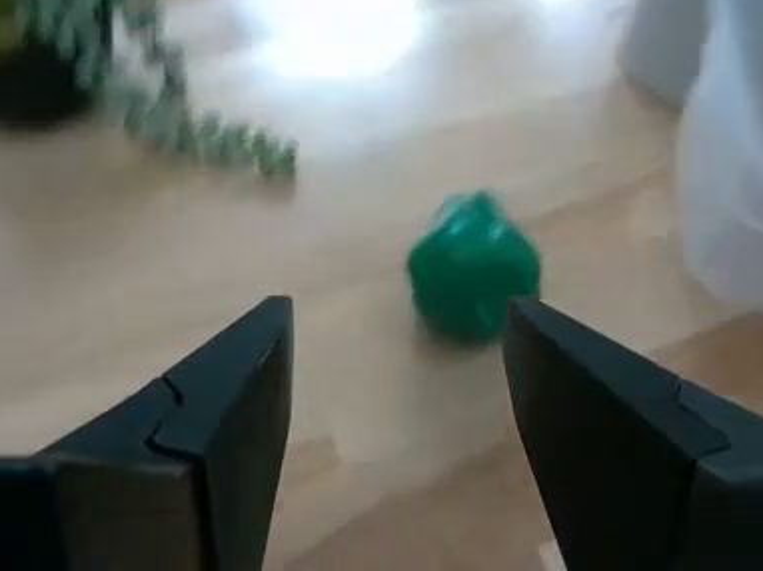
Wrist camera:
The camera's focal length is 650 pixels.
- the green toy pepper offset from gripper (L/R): 3.1 cm right
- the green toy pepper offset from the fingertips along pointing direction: 10.3 cm
